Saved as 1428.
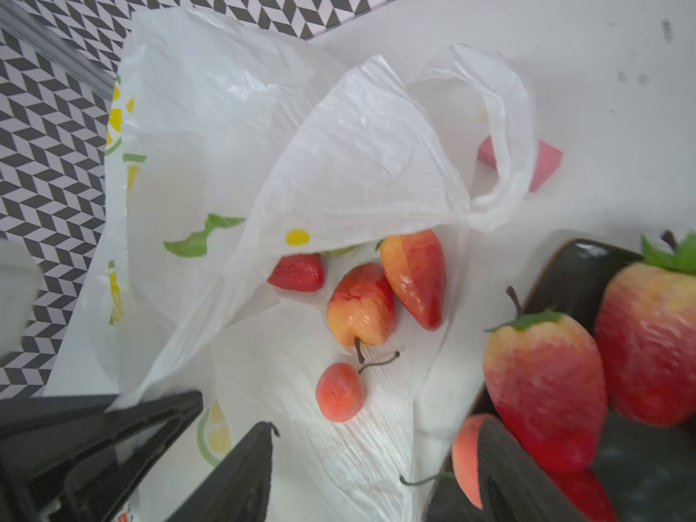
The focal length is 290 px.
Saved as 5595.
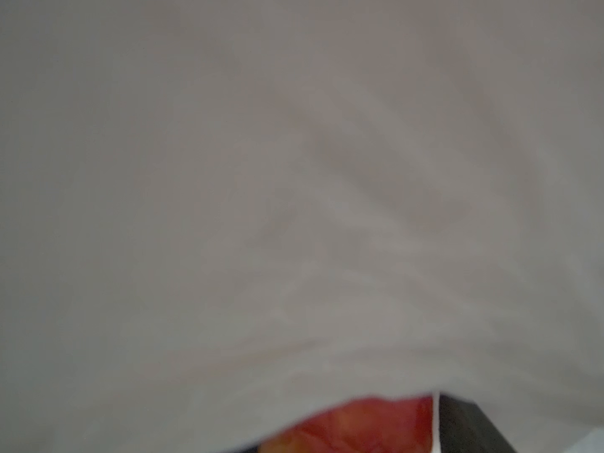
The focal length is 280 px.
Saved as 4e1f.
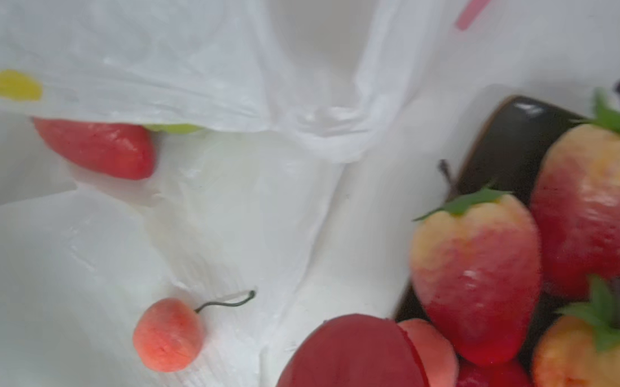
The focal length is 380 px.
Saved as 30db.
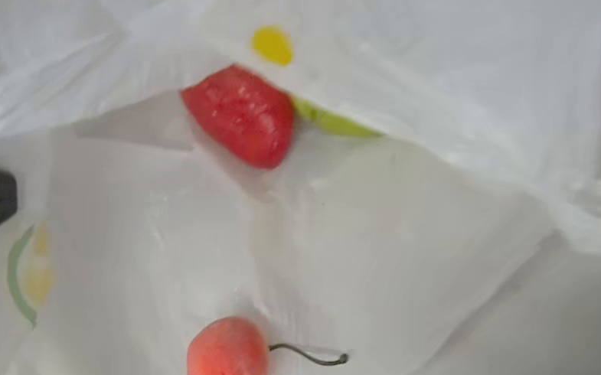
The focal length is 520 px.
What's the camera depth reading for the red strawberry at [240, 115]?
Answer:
25.0 cm
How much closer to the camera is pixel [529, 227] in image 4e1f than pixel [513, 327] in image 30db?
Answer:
6.2 cm
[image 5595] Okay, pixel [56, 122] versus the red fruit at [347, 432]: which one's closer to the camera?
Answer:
the red fruit at [347, 432]
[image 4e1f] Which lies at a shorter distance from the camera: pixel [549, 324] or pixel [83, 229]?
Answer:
pixel [549, 324]
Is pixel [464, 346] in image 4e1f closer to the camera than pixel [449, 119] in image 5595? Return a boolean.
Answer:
false
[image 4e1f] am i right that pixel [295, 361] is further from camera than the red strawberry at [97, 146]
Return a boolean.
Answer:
false
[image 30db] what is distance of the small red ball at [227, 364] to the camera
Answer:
21.1 cm
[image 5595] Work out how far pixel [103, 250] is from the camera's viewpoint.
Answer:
16.7 cm
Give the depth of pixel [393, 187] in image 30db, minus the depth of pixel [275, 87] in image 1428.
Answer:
4.9 cm
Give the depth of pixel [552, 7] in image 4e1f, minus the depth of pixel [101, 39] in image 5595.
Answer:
6.1 cm
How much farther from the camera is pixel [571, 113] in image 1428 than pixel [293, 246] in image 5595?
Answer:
8.9 cm
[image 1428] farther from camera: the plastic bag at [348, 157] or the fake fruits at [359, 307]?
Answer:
the fake fruits
